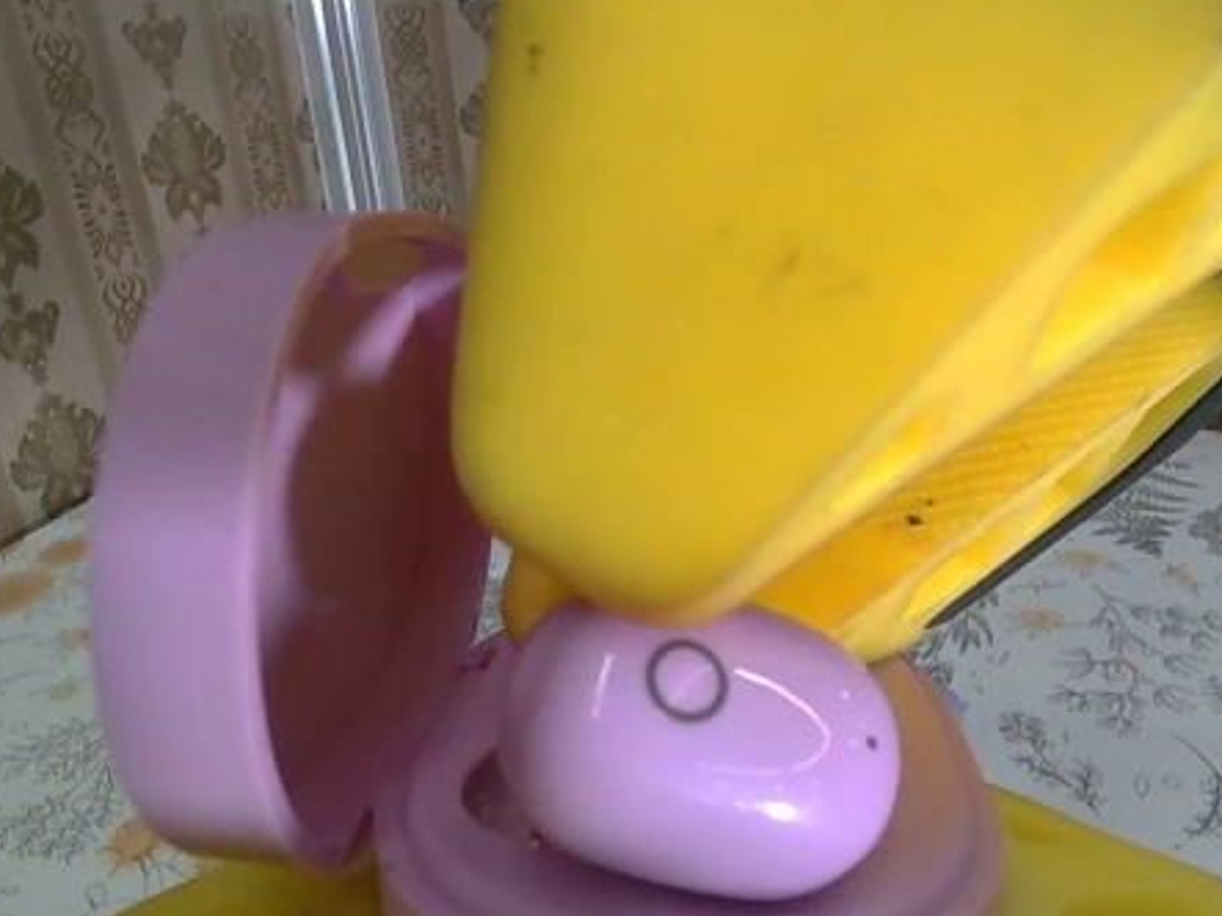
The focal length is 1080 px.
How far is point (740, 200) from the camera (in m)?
0.04
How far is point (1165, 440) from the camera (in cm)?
9.2
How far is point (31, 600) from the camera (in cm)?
51.0
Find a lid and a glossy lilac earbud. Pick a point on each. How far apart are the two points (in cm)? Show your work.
Lid: pixel (216, 542), depth ≈ 4.8 cm
Glossy lilac earbud: pixel (718, 757), depth ≈ 5.4 cm
Offset in the image plane ≈ 2.5 cm
Depth offset = 5.4 − 4.8 = 0.6 cm
Straight-line distance = √(offset in the image plane² + depth offset²) = √(2.5² + 0.6²) = 2.6 cm
